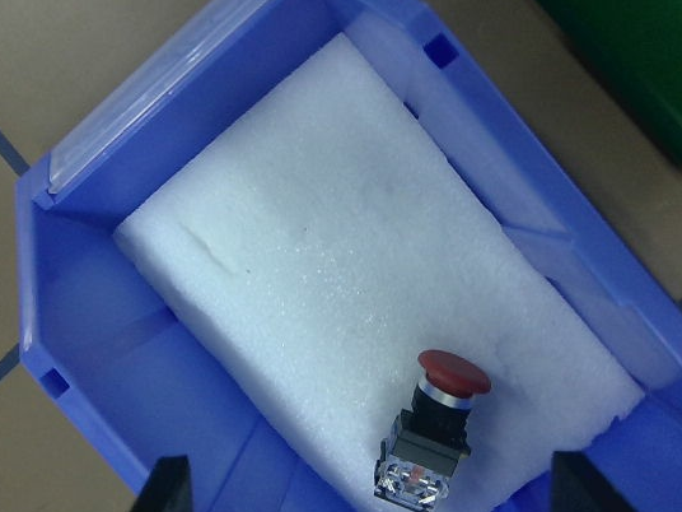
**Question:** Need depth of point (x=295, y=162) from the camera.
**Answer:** Close to 31.9 cm.

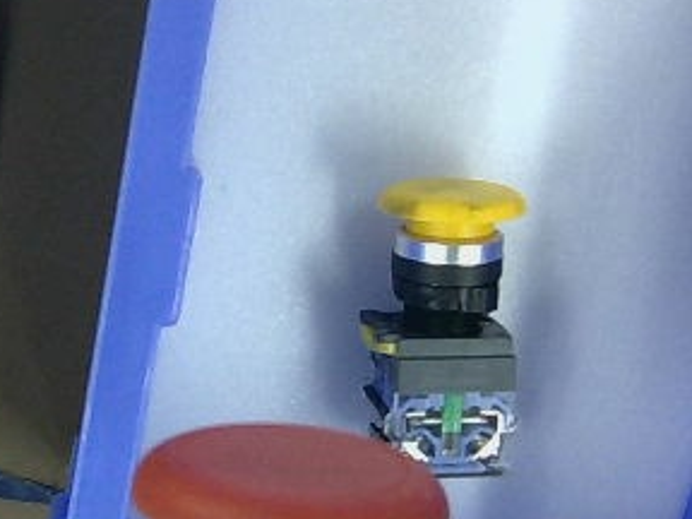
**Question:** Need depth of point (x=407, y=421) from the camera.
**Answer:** Close to 30.5 cm.

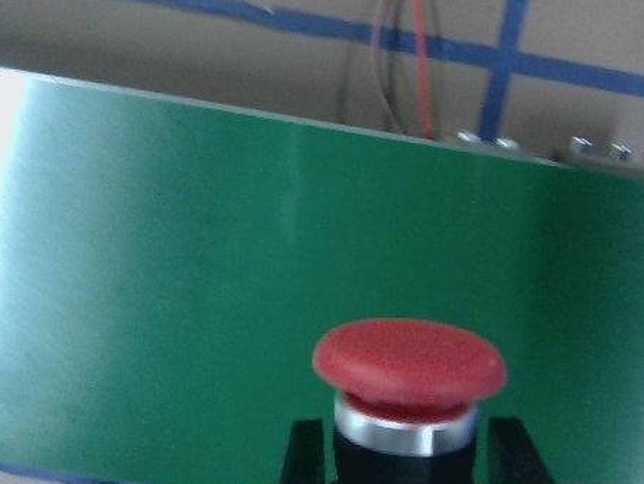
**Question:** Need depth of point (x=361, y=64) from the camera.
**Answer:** Close to 29.9 cm.

